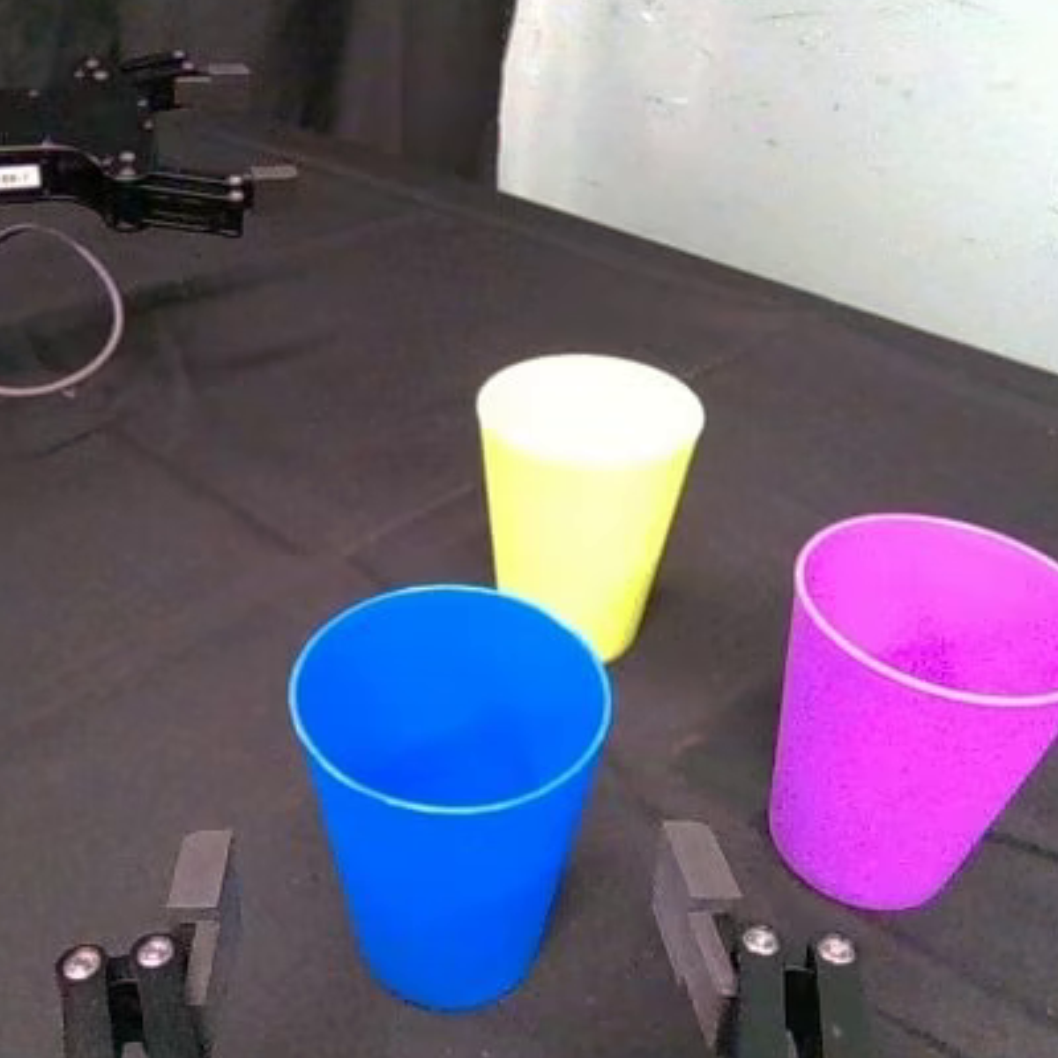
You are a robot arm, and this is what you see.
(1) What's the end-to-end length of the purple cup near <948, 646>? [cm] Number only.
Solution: 9.3
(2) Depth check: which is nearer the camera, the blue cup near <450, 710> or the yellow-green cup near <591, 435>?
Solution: blue cup
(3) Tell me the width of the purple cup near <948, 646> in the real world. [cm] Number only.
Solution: 5.8
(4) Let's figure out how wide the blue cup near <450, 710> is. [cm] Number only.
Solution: 5.7
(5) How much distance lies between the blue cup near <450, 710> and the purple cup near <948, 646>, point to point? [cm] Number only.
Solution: 12.6
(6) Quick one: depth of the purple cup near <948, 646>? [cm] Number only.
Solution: 25.9
